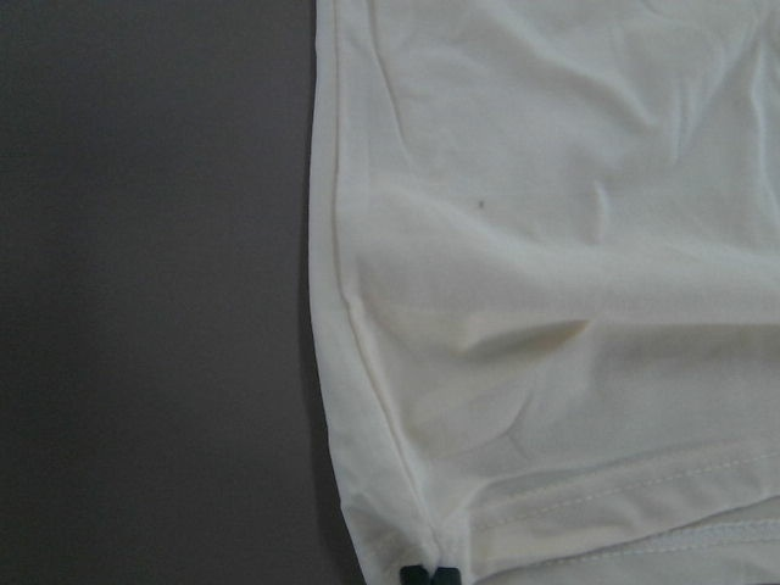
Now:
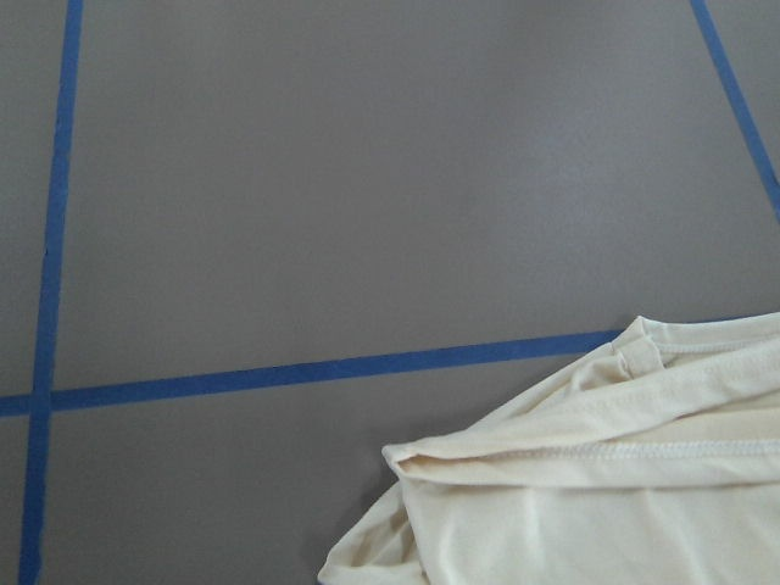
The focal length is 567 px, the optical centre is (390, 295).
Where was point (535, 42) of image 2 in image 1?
out of view
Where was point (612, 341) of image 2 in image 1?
out of view
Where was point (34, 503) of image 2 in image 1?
out of view
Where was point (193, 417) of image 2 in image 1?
out of view
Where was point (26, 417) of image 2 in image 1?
out of view
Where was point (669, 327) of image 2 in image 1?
out of view
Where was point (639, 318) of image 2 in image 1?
out of view
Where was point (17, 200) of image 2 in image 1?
out of view
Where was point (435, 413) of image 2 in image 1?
out of view
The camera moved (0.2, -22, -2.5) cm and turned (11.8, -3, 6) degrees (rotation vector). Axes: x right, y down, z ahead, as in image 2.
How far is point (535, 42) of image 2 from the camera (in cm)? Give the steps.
Match in image 1: out of view, so can't triangulate
Depth: about 35.3 cm
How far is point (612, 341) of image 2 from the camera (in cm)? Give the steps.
Match in image 1: out of view, so can't triangulate
Depth: about 28.7 cm
